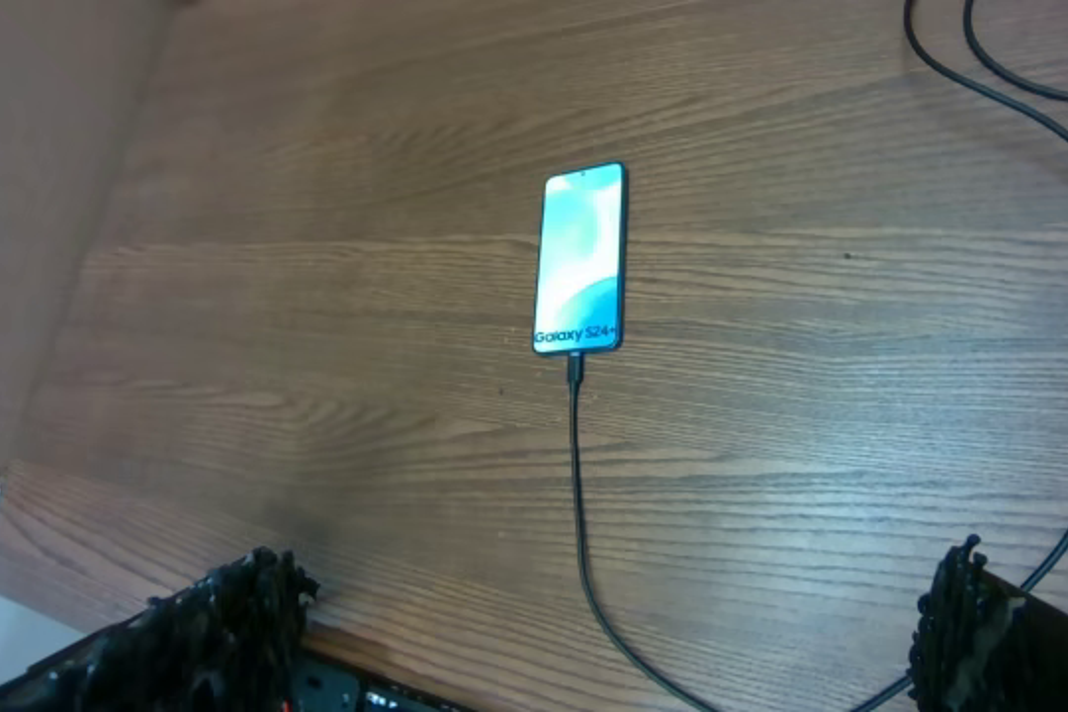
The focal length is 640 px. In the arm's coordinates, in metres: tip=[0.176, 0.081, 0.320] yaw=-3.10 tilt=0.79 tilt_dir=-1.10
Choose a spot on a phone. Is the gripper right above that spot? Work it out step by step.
Phone: at (578, 307)
Spot straight below the gripper: (828, 549)
Error right in the picture: about -0.175 m
Error up in the picture: about 0.178 m
Picture right, in the arm's axes = (cos(yaw), sin(yaw)) = (cos(-3.10), sin(-3.10)) = (-0.999, -0.042)
Picture up, in the arm's axes = (-sin(yaw), cos(yaw)) = (0.042, -0.999)
Move = error right * picture right + error up * picture up = -0.175 * (-0.999, -0.042) + 0.178 * (0.042, -0.999) = (0.182, -0.170) m
Target = tip + move = (0.176, 0.081) + (0.182, -0.170) = (0.358, -0.089) m
Length of the move = sqrt(0.182^2 + (-0.170)^2) = 0.249 m
Lined up (within 0.02 m)? 0.249 >= 0.02, so no
